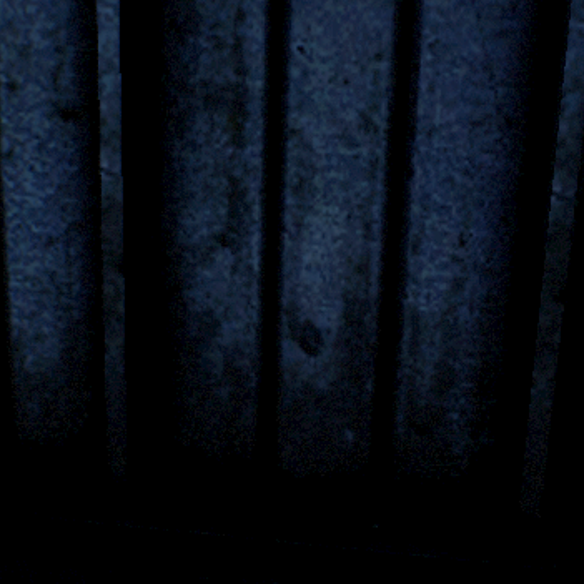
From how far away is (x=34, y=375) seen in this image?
2162 millimetres

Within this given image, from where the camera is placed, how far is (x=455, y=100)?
166cm

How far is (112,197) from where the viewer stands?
6.09 ft

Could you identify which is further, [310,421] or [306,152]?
[310,421]

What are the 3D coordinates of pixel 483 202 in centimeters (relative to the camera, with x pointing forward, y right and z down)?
(168, 63, -30)

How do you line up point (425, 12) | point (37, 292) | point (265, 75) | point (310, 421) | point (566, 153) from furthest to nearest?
point (37, 292)
point (310, 421)
point (265, 75)
point (425, 12)
point (566, 153)

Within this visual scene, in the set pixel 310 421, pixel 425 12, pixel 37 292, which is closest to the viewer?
pixel 425 12

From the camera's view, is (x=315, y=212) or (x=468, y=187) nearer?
(x=468, y=187)

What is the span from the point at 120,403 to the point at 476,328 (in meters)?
1.25

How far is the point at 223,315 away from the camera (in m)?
1.95

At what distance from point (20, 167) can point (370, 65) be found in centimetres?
127

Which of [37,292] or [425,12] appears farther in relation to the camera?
[37,292]

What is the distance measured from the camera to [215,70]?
6.03 ft

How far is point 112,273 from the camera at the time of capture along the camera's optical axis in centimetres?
190

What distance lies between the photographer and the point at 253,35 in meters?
1.79

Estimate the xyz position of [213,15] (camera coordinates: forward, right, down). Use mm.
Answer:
(1816, -238, -899)

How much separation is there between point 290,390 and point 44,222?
105 cm

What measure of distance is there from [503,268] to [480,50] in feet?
2.29

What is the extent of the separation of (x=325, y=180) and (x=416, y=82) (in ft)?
1.42

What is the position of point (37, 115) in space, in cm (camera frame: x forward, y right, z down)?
(201, -85, -60)

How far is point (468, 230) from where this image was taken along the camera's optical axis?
1.70m

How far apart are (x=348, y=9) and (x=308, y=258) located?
811mm

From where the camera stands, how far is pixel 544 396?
1592mm
